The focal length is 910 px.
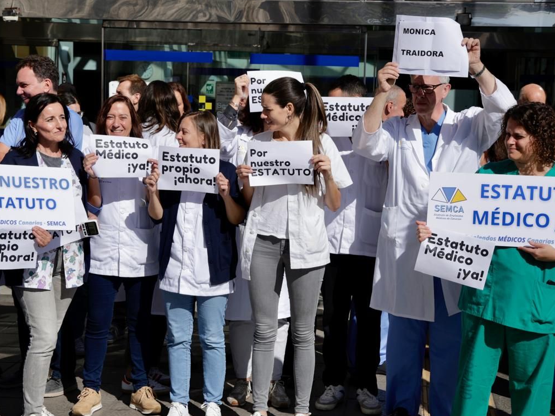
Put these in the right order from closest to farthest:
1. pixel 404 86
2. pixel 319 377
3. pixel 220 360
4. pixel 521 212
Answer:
pixel 521 212 → pixel 220 360 → pixel 319 377 → pixel 404 86

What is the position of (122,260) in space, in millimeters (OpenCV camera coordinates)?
(-928, 316, 5449)

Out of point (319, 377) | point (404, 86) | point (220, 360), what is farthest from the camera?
point (404, 86)

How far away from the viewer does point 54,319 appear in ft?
16.6

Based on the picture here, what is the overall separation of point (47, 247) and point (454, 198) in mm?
2189

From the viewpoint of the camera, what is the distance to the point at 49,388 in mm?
5910

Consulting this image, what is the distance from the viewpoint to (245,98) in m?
6.45

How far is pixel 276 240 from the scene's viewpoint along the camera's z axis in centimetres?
506

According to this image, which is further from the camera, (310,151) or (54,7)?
(54,7)

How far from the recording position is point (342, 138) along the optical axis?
619cm

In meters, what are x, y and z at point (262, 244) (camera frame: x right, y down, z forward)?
(-0.08, 0.20, 5.06)

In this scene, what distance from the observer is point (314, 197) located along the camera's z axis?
16.7ft

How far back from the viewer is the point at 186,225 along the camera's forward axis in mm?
5241

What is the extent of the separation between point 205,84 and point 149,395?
4.40 m

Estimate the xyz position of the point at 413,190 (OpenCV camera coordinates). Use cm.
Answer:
(75, -9, 508)

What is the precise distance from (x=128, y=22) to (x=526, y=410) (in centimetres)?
608

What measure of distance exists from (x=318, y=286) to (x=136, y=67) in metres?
4.91

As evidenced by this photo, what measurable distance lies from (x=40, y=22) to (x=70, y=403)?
16.1 ft

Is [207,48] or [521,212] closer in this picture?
[521,212]

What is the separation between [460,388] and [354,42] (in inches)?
200

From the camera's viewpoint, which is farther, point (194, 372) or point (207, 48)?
point (207, 48)

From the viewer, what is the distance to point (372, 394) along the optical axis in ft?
18.9

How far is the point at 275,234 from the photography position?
16.5 ft
